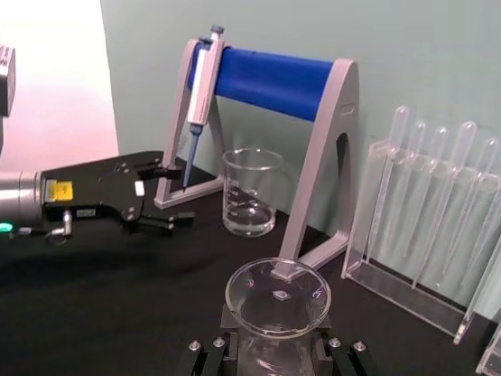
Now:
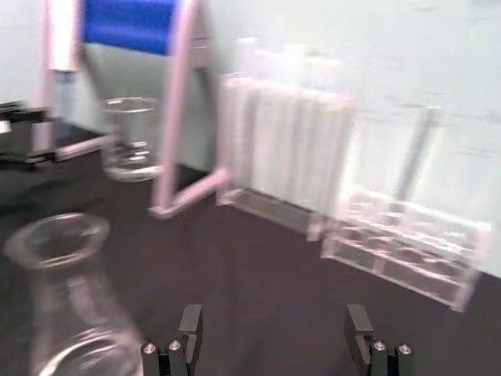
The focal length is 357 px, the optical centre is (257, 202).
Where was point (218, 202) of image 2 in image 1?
[344, 275]
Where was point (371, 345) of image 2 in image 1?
on the gripper
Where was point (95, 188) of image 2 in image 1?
[211, 242]
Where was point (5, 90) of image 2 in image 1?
[128, 123]
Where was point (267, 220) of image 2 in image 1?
[398, 307]
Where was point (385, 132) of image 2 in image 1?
out of view
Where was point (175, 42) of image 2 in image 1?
[322, 109]
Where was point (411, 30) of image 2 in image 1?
out of view
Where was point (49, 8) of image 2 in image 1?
[189, 62]
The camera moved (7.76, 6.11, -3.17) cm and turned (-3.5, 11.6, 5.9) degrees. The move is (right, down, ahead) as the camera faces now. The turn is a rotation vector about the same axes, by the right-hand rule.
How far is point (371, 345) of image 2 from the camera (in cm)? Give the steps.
Same point in image 1: it moves with the camera, so can't triangulate
Depth by eye ≈ 13.9 cm
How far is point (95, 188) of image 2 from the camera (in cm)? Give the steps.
Same point in image 1: (211, 242)
Lens distortion: small
With the camera's turn undone = (211, 242) rotated by (3.5, -11.6, -5.9) degrees = (139, 230)
Parallax in x = 139 − 95 = 44 px
Pixels from centre = 139 − 257 = -118 px
Depth = (focal length × move right − pixels from centre × move ahead) ÷ parallax = (357 × 7.76 − (-118) × (-3.17)) ÷ 44 = (2770.32 − 374.06) ÷ 44 = 2396.26 ÷ 44 = 54.5 cm
